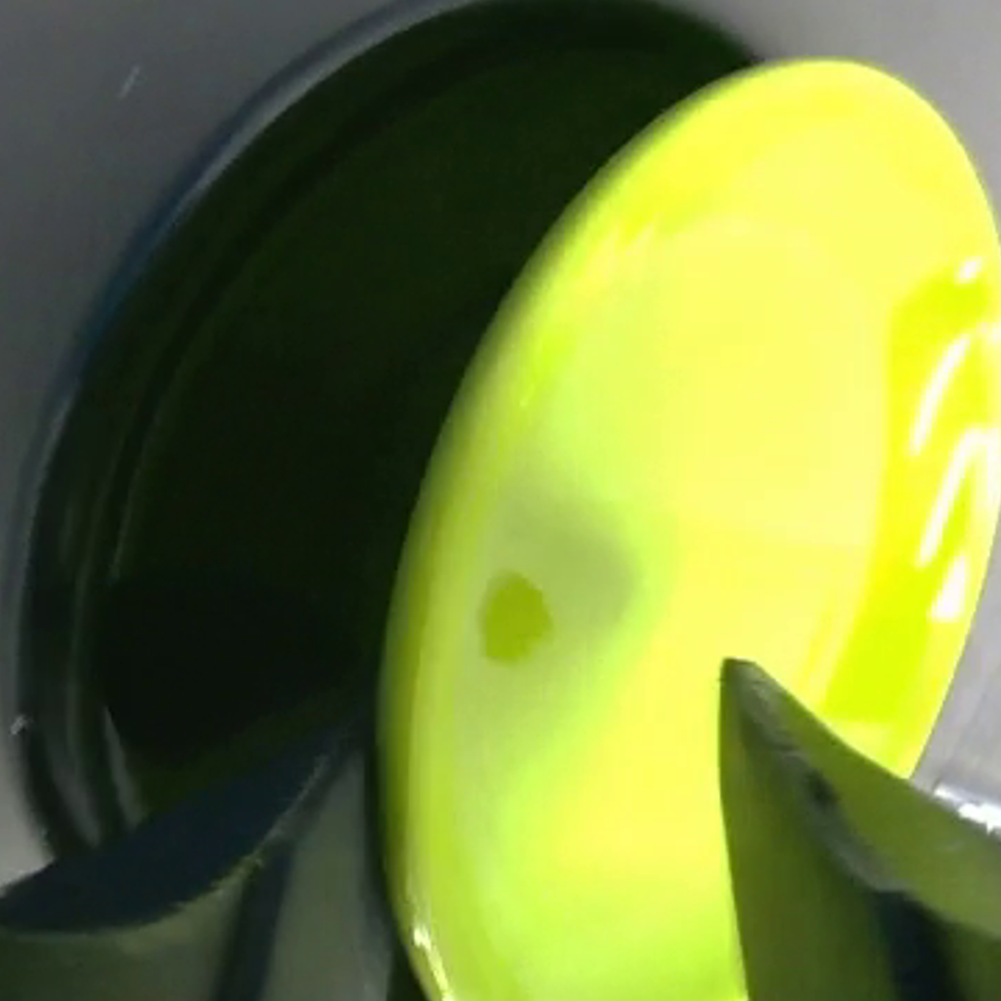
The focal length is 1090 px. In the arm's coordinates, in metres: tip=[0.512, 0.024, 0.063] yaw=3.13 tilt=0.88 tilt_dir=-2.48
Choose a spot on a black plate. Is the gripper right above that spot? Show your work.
Black plate: pixel (209, 487)
Where the gripper would land: (521, 665)
Gap right in the image ≈ -0.033 m
Gap up in the image ≈ 0.030 m
Image right, in the arm's axes = (cos(yaw), sin(yaw)) = (cos(3.13), sin(3.13)) = (-1.000, 0.012)
Image up, in the arm's axes = (-sin(yaw), cos(yaw)) = (-0.012, -1.000)
Move = gap right * image right + gap up * image up = -0.033 * (-1.000, 0.012) + 0.030 * (-0.012, -1.000) = (0.033, -0.030) m
Target = tip + move = (0.512, 0.024) + (0.033, -0.030) = (0.545, -0.006) m
Distance to move = sqrt(0.033^2 + (-0.030)^2) = 0.045 m
Lined up (within 0.02 m)? 0.045 >= 0.02, so no
